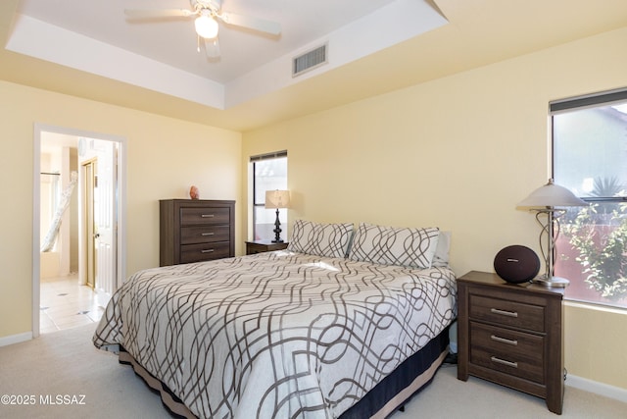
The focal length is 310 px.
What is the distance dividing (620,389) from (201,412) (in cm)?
260

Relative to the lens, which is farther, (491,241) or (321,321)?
(491,241)

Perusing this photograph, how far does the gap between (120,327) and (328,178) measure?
2.51 meters

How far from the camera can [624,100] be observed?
2.14m

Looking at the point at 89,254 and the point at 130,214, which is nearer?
the point at 130,214

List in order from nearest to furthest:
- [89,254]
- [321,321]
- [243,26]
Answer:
[321,321], [243,26], [89,254]

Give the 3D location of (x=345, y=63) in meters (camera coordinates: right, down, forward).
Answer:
(0.26, -1.21, 2.59)

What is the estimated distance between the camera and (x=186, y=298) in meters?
1.74

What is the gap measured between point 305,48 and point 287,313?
242cm

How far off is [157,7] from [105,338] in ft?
8.25

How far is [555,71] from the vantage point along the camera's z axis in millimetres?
2320

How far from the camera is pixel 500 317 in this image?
215cm

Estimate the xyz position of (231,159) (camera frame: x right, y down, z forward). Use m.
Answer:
(-1.26, -0.77, 4.81)

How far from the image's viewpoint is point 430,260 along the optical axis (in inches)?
99.4

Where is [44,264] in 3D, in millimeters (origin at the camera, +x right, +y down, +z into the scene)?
(-4832, 986, 5625)

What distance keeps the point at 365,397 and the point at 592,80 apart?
2.57m

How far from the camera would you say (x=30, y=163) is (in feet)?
10.1

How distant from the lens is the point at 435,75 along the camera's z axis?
9.18 feet

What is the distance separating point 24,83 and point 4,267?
5.72 feet

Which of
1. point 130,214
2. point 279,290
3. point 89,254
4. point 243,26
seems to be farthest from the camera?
point 89,254

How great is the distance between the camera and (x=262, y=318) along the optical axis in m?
1.37

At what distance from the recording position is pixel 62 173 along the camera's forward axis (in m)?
5.87

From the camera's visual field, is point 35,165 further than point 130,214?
No
